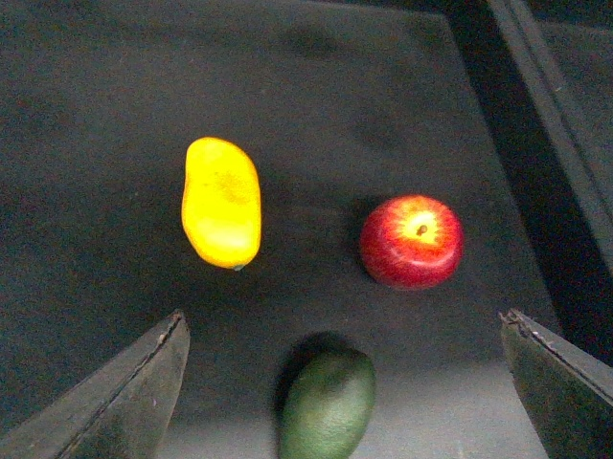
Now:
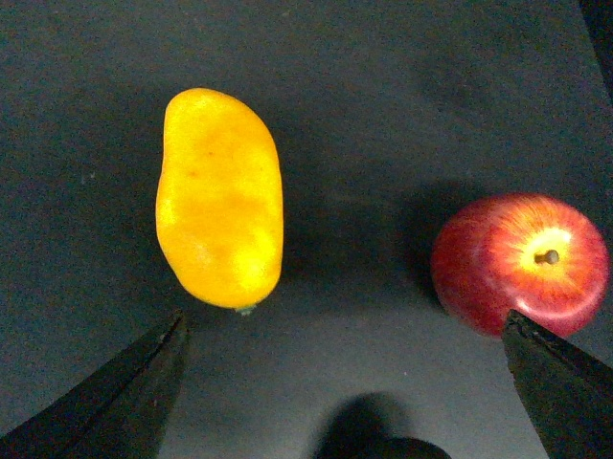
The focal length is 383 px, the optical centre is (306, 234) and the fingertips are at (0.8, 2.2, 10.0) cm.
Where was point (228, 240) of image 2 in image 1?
[226, 221]
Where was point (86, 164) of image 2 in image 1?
[132, 187]
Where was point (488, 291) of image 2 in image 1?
[386, 250]
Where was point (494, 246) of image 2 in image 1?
[388, 223]
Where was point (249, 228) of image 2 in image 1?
[238, 215]
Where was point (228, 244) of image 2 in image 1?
[225, 224]
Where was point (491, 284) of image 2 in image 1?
[387, 246]
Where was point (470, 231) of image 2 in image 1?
[376, 217]
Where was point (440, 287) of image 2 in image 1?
[363, 256]
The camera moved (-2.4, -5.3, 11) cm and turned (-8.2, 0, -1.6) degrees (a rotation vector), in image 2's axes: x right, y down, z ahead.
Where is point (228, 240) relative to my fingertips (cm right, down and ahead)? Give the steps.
In image 1: (226, 221)
Lens distortion: small
Corrected for the turn = (226, 221) rotated by (8.2, 0, 1.6) degrees = (226, 163)
Disparity in y = 163 − 240 = -77 px
Pixels from centre = 163 − 234 = -71 px
Depth = (focal length × move down − pixels from centre × move ahead) ÷ disparity = (383 × (-5.3) − (-71) × 11) ÷ (-77) = (-2029.9 − (-781)) ÷ (-77) = -1248.9 ÷ (-77) = 16.2 cm
Right of the camera = (x − centre x) × depth ÷ focal length = (228 − 306) × 16.2 ÷ 383 = -3.3 cm
Down from the camera = (y − centre y) × depth ÷ focal length = (240 − 234) × 16.2 ÷ 383 = 0.3 cm
Offset = (right, down, depth) − fingertips = (-3.3, 0.3, 16.2) − (0.8, 2.2, 10.0) = (-4.1, -1.9, 6.2) cm
Between the fingers? no
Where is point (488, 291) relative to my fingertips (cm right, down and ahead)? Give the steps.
In image 1: (386, 250)
Lens distortion: small
Corrected for the turn = (386, 250) rotated by (8.2, 0, 1.6) degrees = (387, 197)
Disparity in x = 387 − 488 = -101 px
Pixels from centre = 387 − 306 = 81 px
Depth = (focal length × move right − pixels from centre × move ahead) ÷ disparity = (383 × (-2.4) − 81 × 11) ÷ (-101) = (-919.2 − 891) ÷ (-101) = -1810.2 ÷ (-101) = 17.9 cm
Right of the camera = (x − centre x) × depth ÷ focal length = (488 − 306) × 17.9 ÷ 383 = 8.5 cm
Down from the camera = (y − centre y) × depth ÷ focal length = (291 − 234) × 17.9 ÷ 383 = 2.7 cm
Offset = (right, down, depth) − fingertips = (8.5, 2.7, 17.9) − (0.8, 2.2, 10.0) = (7.7, 0.5, 7.9) cm
Between the fingers? no
